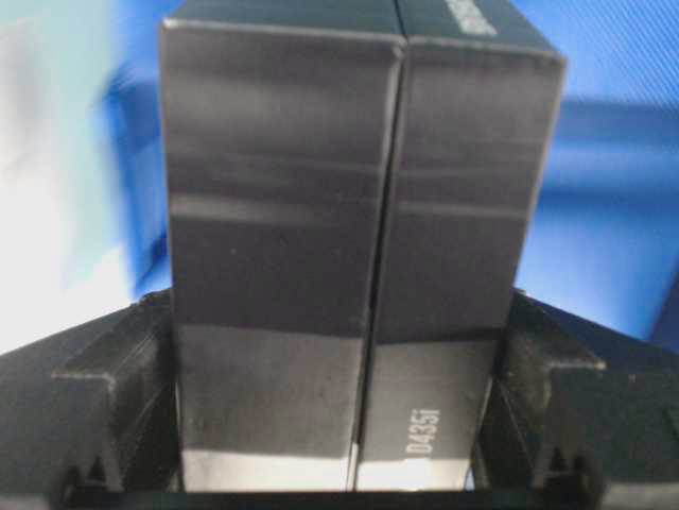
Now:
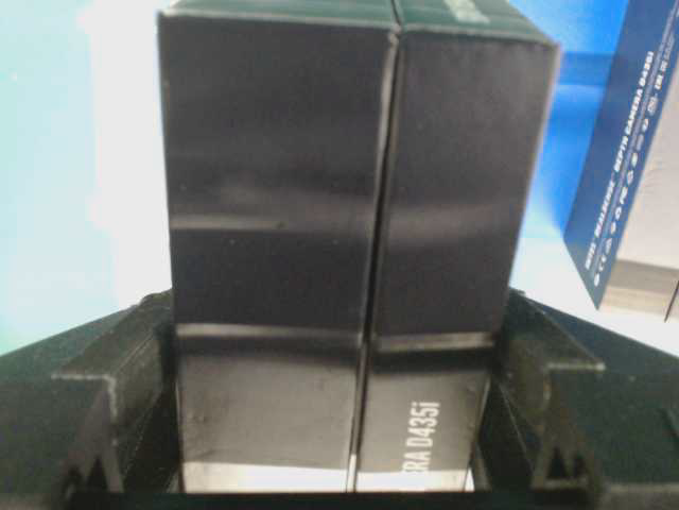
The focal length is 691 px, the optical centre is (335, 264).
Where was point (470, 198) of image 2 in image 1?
moved
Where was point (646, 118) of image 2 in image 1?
out of view
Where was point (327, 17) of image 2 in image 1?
moved
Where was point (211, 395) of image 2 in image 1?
moved
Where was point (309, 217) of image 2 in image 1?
moved
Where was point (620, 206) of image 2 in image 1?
out of view
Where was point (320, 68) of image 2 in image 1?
moved
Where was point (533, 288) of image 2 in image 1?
hidden
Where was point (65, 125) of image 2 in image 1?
out of view
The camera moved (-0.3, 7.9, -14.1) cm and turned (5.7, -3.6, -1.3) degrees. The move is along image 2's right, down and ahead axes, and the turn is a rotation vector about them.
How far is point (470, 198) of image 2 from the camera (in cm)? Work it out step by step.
Same point in image 1: it moved, so can't triangulate
Depth ≈ 9.6 cm
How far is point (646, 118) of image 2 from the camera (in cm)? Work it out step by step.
Same point in image 1: out of view, so can't triangulate
Depth ≈ 29.3 cm
